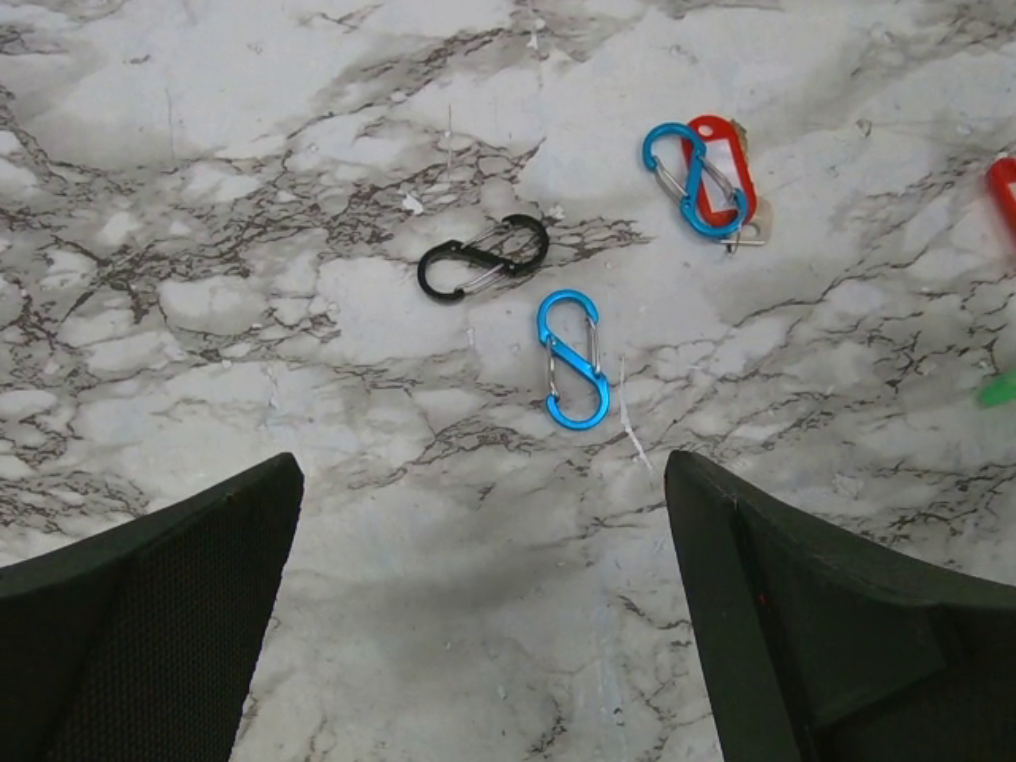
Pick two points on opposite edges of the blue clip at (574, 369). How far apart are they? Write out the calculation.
Physical span ≈ 5.2 cm
Opposite edges: (565, 289), (582, 430)
Apparent span = √((582 - 565)² + (430 - 289)²) = 142 px
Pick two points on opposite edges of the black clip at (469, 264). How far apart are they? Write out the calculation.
Physical span ≈ 5.1 cm
Opposite edges: (420, 285), (546, 233)
Apparent span = √((546 - 420)² + (285 - 233)²) = 136 px
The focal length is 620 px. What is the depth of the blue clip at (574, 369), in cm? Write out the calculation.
Depth = focal length × physical span / apparent span = 620 × 5.2 / 142 = 22.7 cm
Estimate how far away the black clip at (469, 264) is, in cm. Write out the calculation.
Depth = focal length × physical span / apparent span = 620 × 5.1 / 136 = 23.2 cm
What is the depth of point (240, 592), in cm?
11.4
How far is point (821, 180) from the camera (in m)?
0.24
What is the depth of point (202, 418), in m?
0.22
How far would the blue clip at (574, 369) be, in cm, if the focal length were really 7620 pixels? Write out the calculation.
Depth = focal length × physical span / apparent span = 7620 × 5.2 / 142 = 279.0 cm
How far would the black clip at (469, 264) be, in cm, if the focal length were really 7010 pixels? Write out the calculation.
Depth = focal length × physical span / apparent span = 7010 × 5.1 / 136 = 262.9 cm
